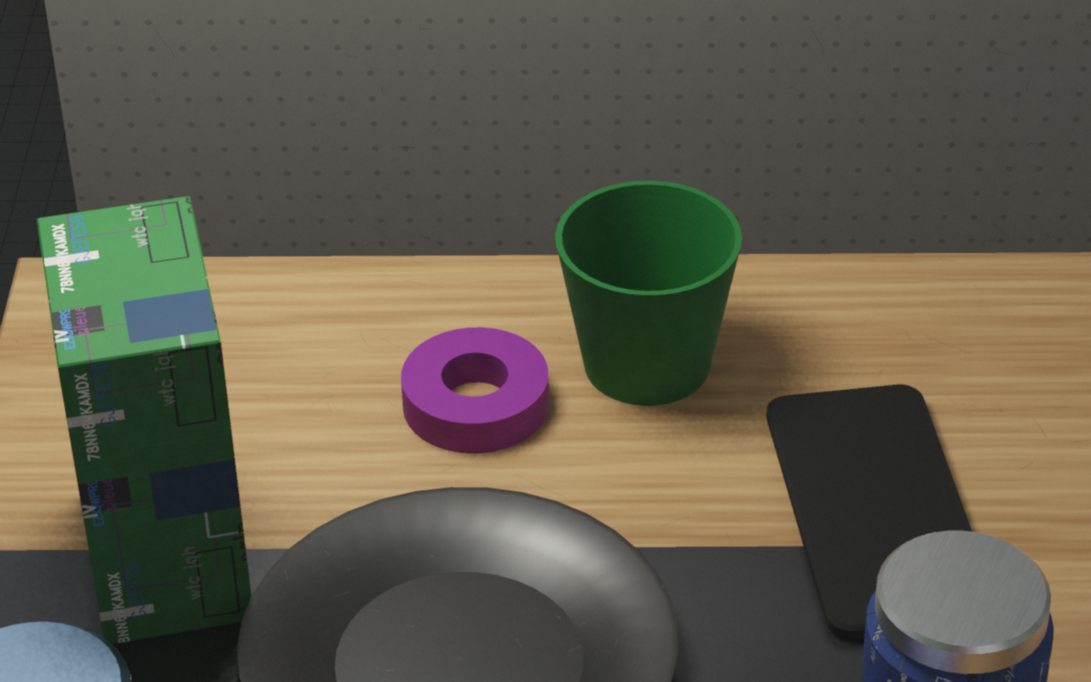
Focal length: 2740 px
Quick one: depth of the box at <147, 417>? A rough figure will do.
roughly 1.1 m

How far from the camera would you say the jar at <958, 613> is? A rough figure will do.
roughly 1.1 m

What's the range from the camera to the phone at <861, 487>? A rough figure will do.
roughly 1.3 m

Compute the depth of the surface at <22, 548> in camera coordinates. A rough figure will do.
roughly 1.2 m

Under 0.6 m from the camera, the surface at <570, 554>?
nope

